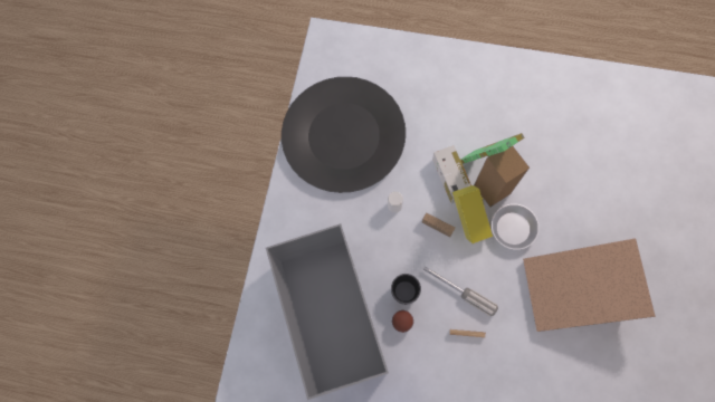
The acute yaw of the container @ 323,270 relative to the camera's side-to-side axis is 72°.
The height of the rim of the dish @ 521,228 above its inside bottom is 17 millimeters.
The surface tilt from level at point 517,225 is 0°.
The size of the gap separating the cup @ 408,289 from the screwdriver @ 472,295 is 27 millimeters.
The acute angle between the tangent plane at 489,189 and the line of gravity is 0°.
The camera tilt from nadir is 16°.
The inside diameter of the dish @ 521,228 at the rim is 84 millimeters.
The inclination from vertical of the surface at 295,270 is 90°.
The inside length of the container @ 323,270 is 249 millimeters.
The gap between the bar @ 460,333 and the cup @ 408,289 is 79 millimeters.
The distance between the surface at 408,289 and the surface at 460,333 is 122 millimeters.
